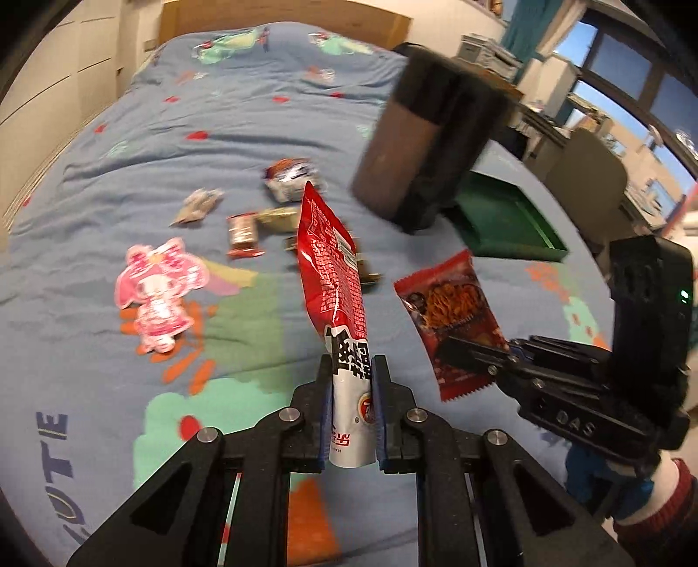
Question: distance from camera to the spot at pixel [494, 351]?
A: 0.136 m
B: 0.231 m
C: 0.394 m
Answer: A

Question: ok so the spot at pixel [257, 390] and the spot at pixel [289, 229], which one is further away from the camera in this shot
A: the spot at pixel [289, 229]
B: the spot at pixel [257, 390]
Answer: A

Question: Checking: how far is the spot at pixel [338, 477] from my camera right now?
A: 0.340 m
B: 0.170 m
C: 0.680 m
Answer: B

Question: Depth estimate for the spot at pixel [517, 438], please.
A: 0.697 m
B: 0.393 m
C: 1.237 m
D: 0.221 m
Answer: D

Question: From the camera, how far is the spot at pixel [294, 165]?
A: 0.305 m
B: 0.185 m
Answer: A

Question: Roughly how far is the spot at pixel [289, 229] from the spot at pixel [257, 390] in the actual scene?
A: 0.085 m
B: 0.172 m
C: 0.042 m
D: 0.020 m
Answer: B

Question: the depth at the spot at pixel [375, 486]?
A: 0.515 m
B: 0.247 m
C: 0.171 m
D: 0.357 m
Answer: C

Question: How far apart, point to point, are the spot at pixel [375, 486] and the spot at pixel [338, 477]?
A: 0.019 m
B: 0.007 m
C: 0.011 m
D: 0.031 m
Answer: D

